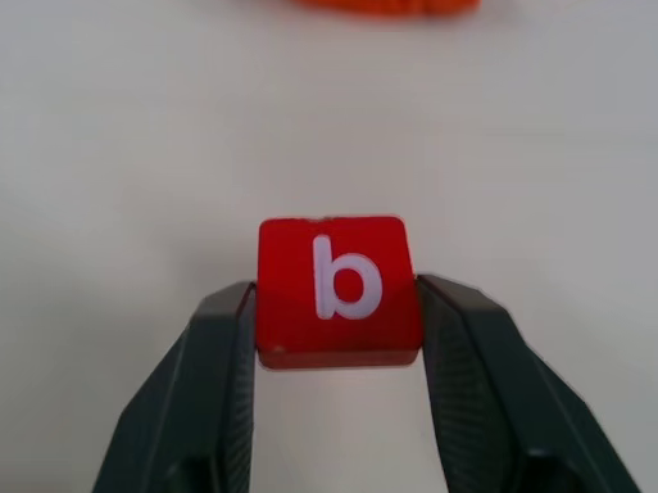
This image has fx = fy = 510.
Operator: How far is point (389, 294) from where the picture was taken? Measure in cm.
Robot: 9.7
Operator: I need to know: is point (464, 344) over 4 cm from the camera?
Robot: Yes
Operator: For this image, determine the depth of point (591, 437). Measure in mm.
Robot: 61
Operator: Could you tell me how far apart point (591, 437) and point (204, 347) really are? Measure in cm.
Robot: 5.1
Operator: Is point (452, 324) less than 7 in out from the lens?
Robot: Yes
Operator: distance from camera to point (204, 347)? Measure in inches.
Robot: 2.7
